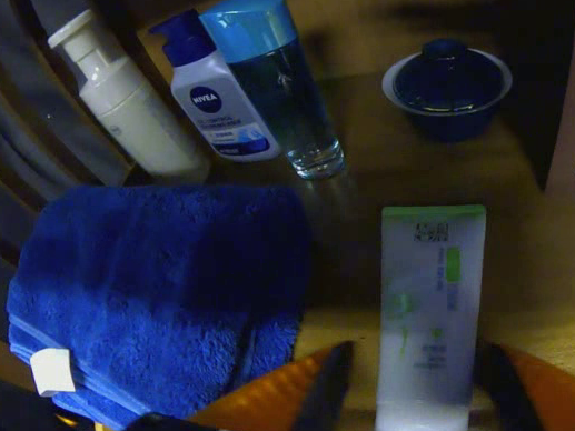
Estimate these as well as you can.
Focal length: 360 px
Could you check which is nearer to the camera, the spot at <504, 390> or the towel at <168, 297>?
the spot at <504, 390>
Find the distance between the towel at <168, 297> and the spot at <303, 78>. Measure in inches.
5 inches
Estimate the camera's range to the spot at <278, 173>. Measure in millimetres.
247 millimetres
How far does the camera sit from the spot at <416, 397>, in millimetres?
116 millimetres
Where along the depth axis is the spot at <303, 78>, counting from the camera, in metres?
0.18 metres
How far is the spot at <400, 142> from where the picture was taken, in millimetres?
216 millimetres
